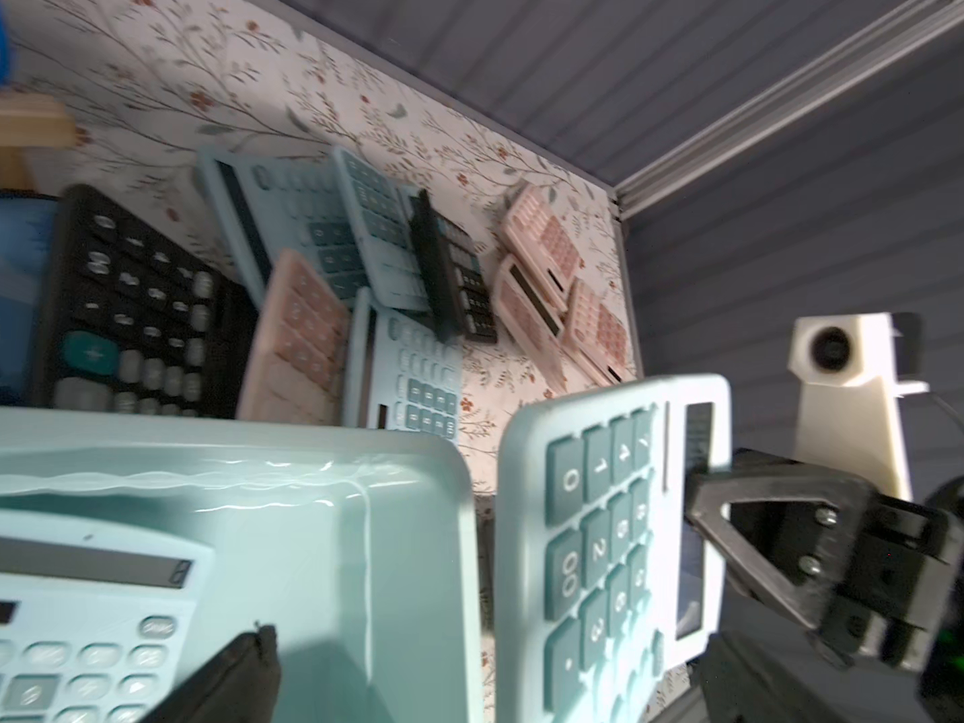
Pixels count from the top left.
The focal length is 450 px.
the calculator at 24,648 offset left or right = Left by 8.8 in.
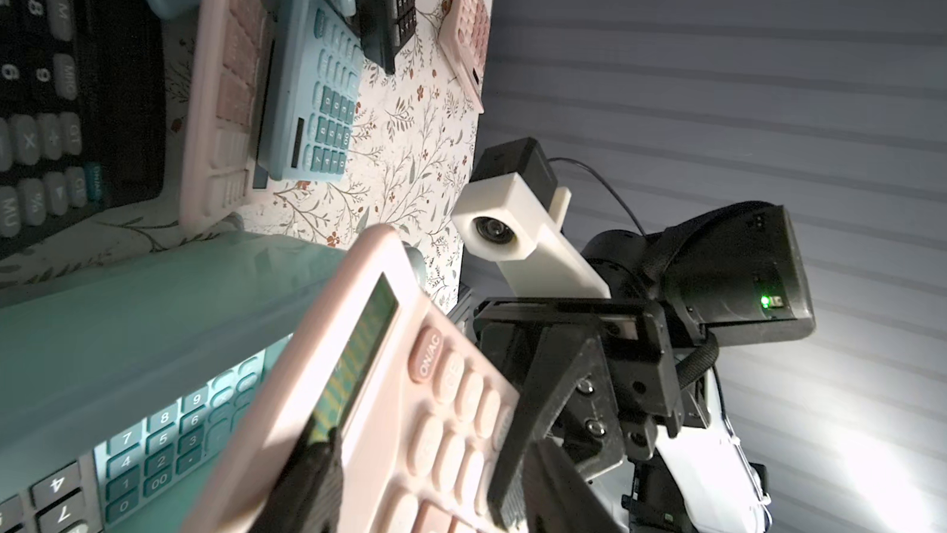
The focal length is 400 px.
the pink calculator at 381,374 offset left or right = Left by 0.5 in.
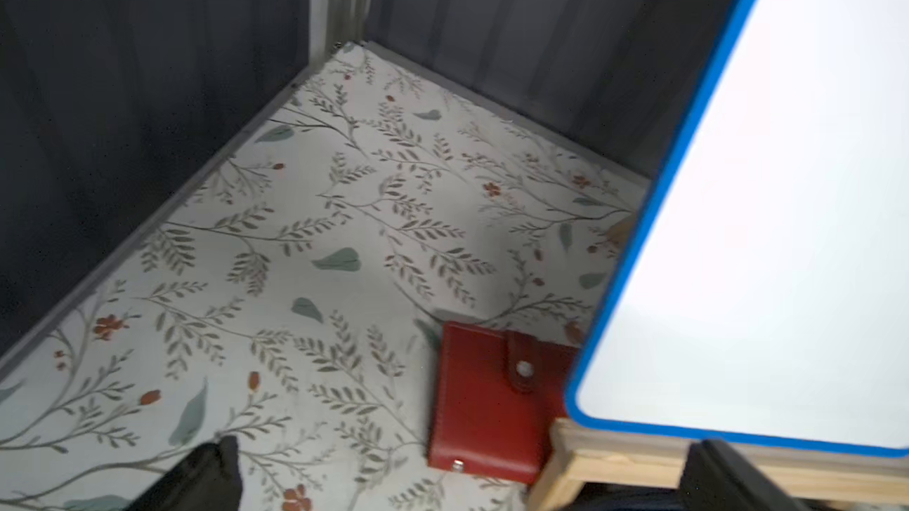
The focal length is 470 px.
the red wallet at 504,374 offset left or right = Right by 1.2 in.
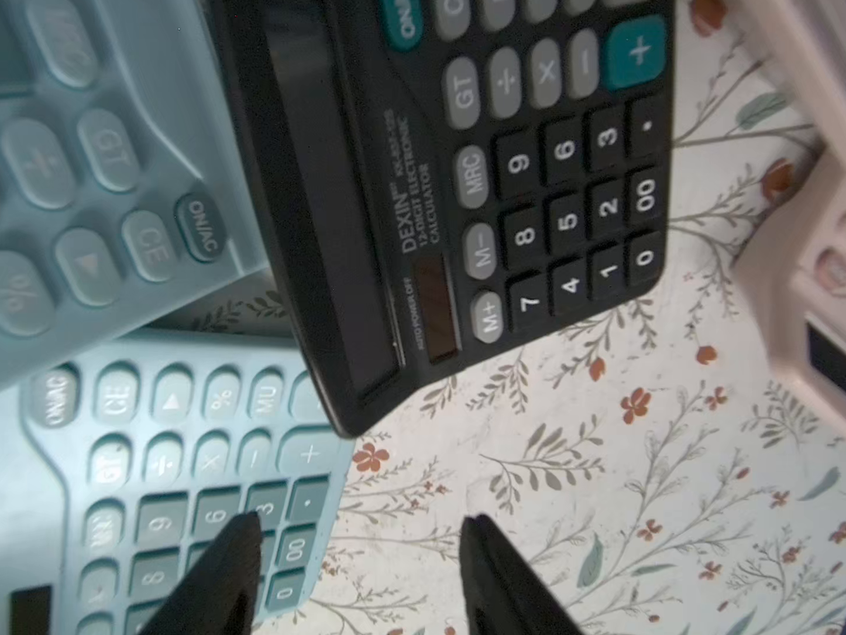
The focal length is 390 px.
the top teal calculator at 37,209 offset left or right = Left by 2.9 in.
